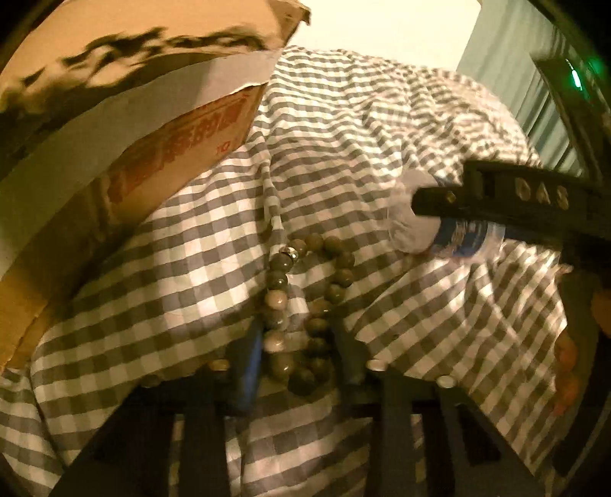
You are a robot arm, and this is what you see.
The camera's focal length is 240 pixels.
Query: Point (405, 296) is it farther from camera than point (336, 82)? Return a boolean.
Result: False
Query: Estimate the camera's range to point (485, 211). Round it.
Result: 7 cm.
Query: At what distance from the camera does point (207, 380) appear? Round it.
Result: 7 cm.
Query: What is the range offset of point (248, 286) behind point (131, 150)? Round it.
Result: 6 cm.
